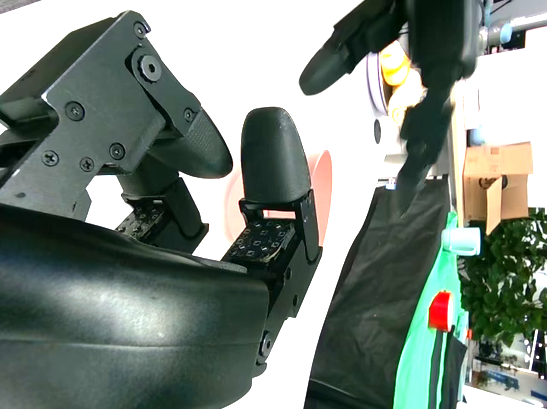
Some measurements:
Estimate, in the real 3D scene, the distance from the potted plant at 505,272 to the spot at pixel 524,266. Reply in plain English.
The potted plant at 505,272 and the spot at pixel 524,266 are 0.19m apart.
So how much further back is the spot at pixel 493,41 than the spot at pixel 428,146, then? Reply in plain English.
Behind the spot at pixel 428,146, at a greater camera distance, sits the spot at pixel 493,41, by 1.88m.
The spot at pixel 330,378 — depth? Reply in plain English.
The distance from the camera to the spot at pixel 330,378 is 0.75m.
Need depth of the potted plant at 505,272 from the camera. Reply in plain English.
In camera coordinates, the potted plant at 505,272 has a depth of 3.20m.
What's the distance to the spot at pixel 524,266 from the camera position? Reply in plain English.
From where the picture was taken, the spot at pixel 524,266 is about 3.20m away.
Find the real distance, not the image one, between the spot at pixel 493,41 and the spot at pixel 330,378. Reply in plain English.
Taking depth into account, the spot at pixel 493,41 and the spot at pixel 330,378 are 2.36m apart.
